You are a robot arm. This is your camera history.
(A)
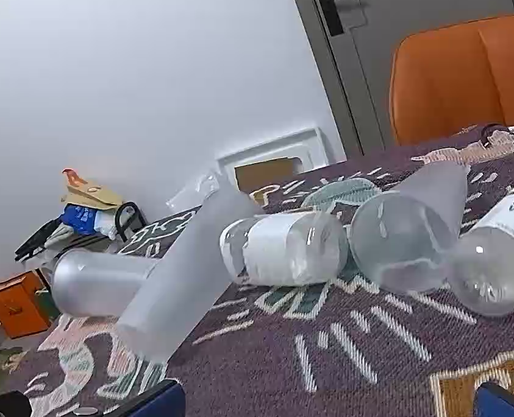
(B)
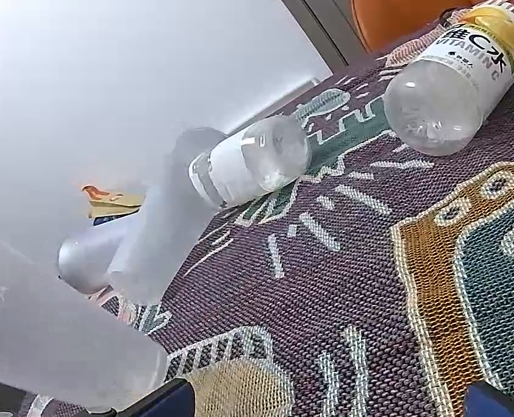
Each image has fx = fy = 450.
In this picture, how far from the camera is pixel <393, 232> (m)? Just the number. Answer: 0.245
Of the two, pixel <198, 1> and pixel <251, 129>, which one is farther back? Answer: pixel <198, 1>
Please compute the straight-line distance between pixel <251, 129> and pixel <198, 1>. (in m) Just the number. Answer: 1.579
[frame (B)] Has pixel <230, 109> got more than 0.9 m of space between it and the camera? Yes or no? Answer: Yes.
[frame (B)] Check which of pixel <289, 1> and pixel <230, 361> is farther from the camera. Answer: pixel <289, 1>
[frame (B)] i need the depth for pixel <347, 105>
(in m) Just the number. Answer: 0.492
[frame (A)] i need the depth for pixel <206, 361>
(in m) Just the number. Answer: 0.359
